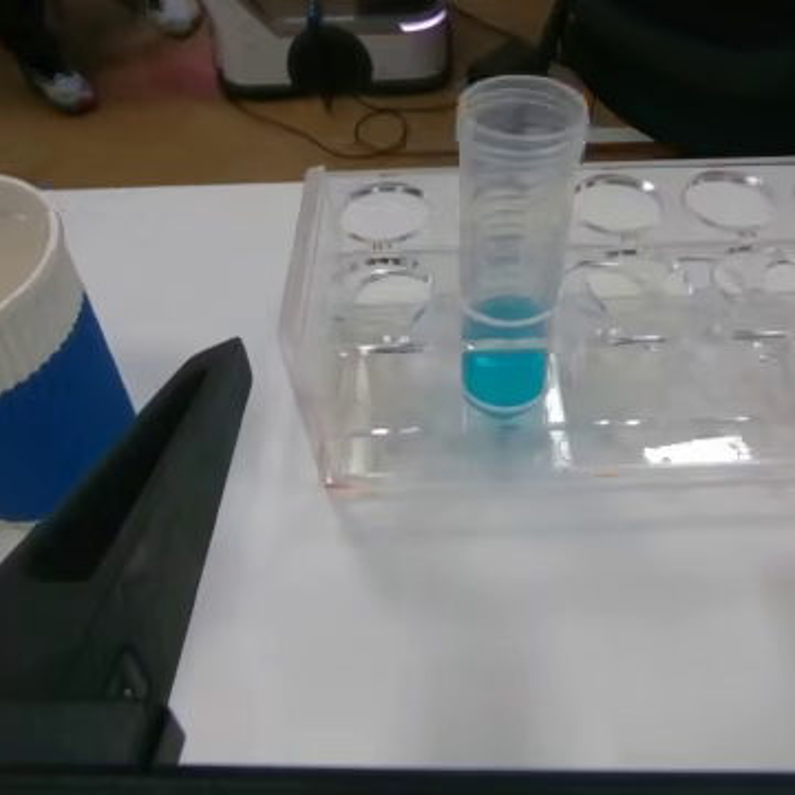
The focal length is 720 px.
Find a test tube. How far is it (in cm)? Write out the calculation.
Position in the image: (524, 118)
Endpoints: (460, 246), (564, 246)
Size in the image = 564 - 460 = 104 px
Real size ≈ 2.6 cm
Depth = focal length · real size / size in the image = 720 · 2.6 / 104 = 18.0 cm
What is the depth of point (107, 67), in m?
1.887
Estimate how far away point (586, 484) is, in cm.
23.8
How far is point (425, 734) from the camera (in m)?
0.191
